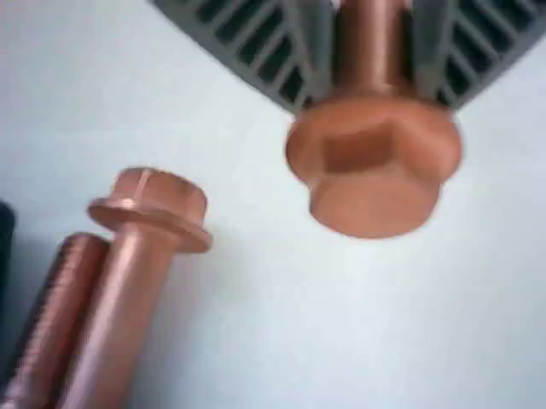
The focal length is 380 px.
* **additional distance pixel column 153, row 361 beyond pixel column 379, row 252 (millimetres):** 33
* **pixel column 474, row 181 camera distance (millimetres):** 162
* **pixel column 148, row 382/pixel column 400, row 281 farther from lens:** pixel column 148, row 382
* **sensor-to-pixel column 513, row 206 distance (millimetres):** 167
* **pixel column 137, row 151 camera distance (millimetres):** 157
